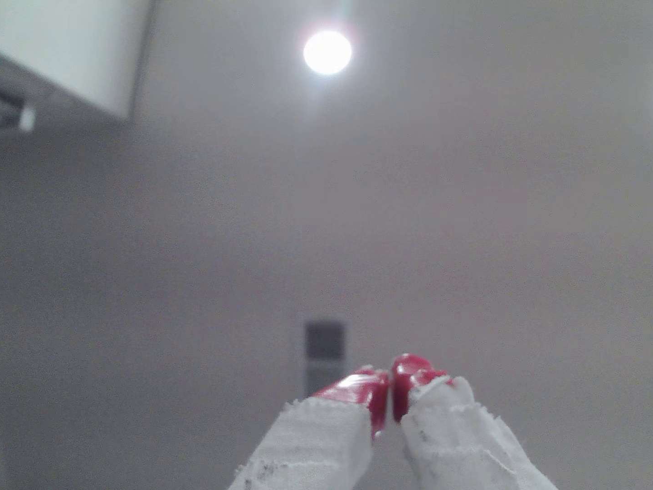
> What depth would a depth sensor at the camera report for the point at column 641, row 327? Measure in meters.
0.880 m.
> How far does the camera sit from the point at column 612, row 224? Measure in meters.
0.888 m.
> depth of the point at column 573, row 270
Measure in meters.
0.897 m.
> Find the depth of the point at column 562, row 356. Measure in meters.
0.899 m.
> Work out how far the point at column 233, row 373 is from the camera's viewpoint. Measure in meters.
0.950 m.
> How far away does the point at column 650, row 287 sit from the point where this was shot? Measure in meters.
0.878 m.
> Q: distance between the point at column 650, row 287 and the point at column 641, row 327? Measure in meters.
0.076 m.
> Estimate depth: the point at column 175, row 261. Measure in meters.
0.957 m.
